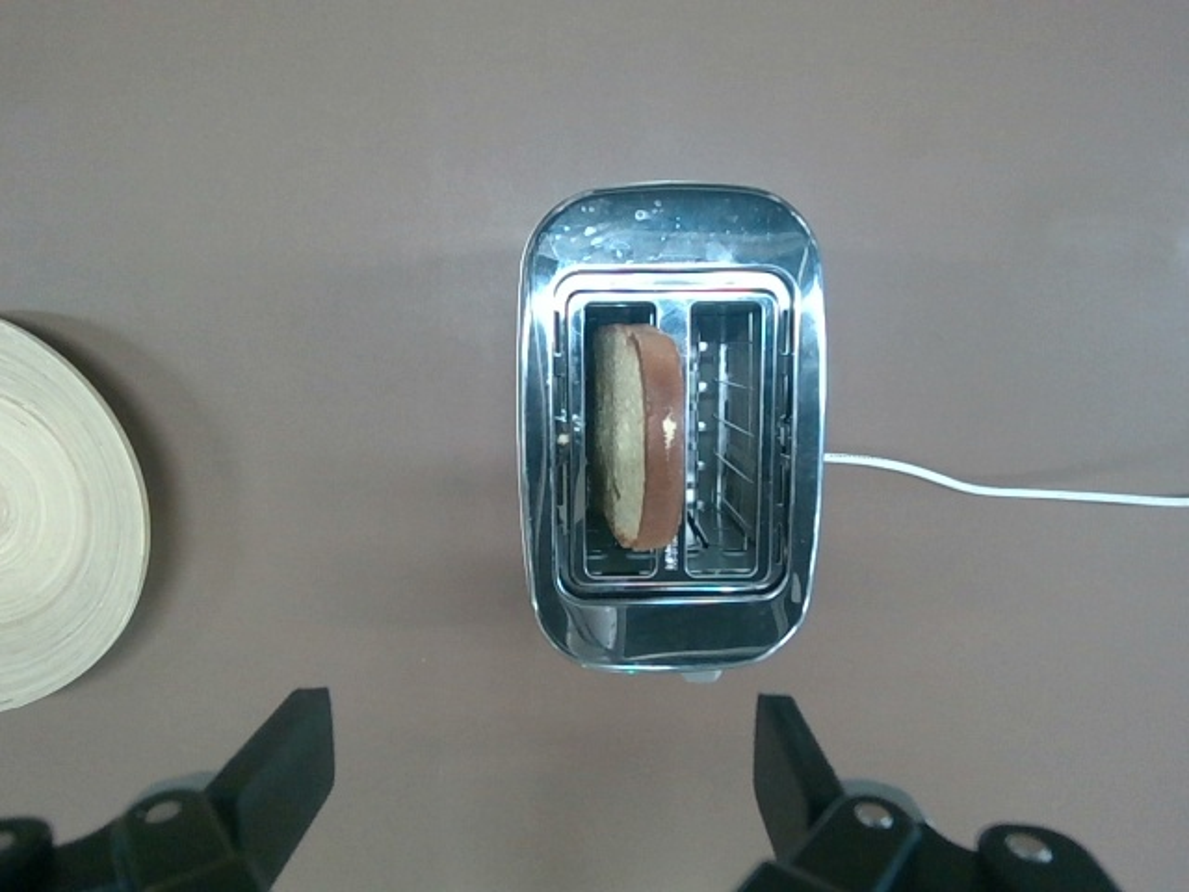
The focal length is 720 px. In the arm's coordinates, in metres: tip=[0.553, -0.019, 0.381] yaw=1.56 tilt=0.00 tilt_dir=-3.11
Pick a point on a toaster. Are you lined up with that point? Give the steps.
Toaster: at (716, 264)
Spot straight below the gripper: (574, 520)
Gap right in the image ≈ 0.070 m
Gap up in the image ≈ 0.127 m
Image right, in the arm's axes = (cos(yaw), sin(yaw)) = (cos(1.56), sin(1.56)) = (0.011, 1.000)
Image up, in the arm's axes = (-sin(yaw), cos(yaw)) = (-1.000, 0.011)
Move = gap right × image right + gap up × image up = 0.070 × (0.011, 1.000) + 0.127 × (-1.000, 0.011) = (-0.126, 0.071) m
New position = tip + move = (0.553, -0.019) + (-0.126, 0.071) = (0.427, 0.052) m
Distance to move = √((-0.126)² + 0.071²) = 0.145 m
Lined up (within 0.02 m)? 0.145 ≥ 0.02, so no
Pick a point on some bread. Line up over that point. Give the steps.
Bread: at (638, 445)
Spot straight below the gripper: (574, 520)
Gap right in the image ≈ 0.030 m
Gap up in the image ≈ 0.044 m
Image right, in the arm's axes = (cos(yaw), sin(yaw)) = (cos(1.56), sin(1.56)) = (0.011, 1.000)
Image up, in the arm's axes = (-sin(yaw), cos(yaw)) = (-1.000, 0.011)
Move = gap right × image right + gap up × image up = 0.030 × (0.011, 1.000) + 0.044 × (-1.000, 0.011) = (-0.044, 0.030) m
New position = tip + move = (0.553, -0.019) + (-0.044, 0.030) = (0.509, 0.011) m
Distance to move = √((-0.044)² + 0.030²) = 0.053 m
Lined up already (within 0.02 m)? 0.053 ≥ 0.02, so no
